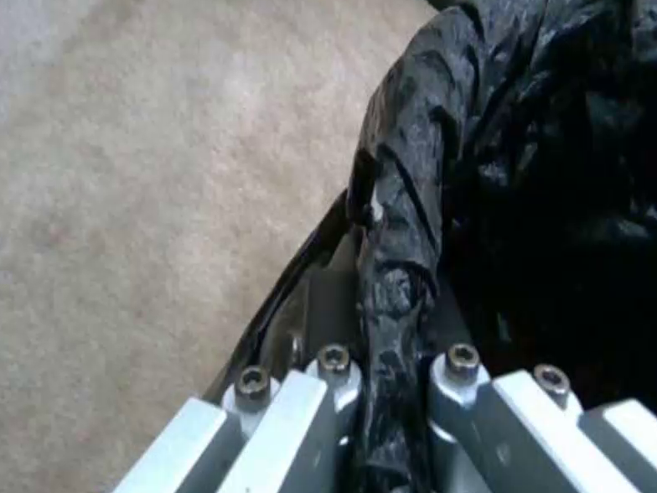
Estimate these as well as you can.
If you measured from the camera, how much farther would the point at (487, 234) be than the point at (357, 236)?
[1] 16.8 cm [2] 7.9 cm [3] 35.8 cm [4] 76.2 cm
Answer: [2] 7.9 cm
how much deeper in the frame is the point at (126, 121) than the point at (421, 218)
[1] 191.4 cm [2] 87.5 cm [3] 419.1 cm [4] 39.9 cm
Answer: [4] 39.9 cm
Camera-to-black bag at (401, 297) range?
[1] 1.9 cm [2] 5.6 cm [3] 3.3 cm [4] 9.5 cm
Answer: [4] 9.5 cm
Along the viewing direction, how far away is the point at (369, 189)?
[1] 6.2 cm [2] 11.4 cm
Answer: [2] 11.4 cm
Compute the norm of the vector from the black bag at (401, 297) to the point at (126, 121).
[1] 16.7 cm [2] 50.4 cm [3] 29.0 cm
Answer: [2] 50.4 cm
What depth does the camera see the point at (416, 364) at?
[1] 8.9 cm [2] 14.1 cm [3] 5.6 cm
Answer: [1] 8.9 cm
